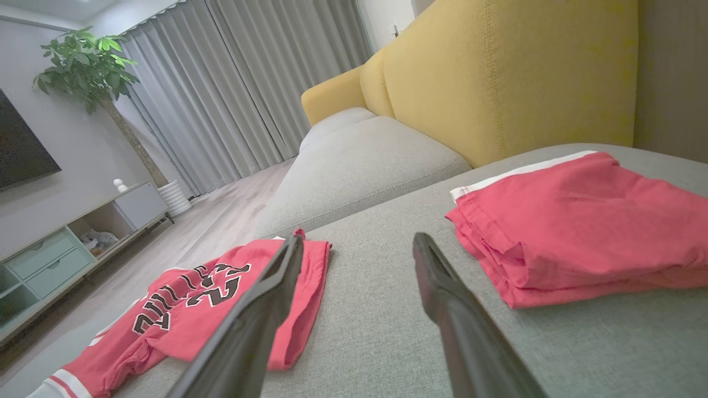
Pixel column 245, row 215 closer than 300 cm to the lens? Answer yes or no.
yes

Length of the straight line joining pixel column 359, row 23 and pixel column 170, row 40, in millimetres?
2142 mm

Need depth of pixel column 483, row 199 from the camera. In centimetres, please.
26.7 cm

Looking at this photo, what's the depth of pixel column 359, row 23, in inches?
120.0 in

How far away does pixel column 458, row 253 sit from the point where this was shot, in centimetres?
26.0 cm

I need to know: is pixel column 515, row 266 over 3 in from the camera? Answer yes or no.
yes

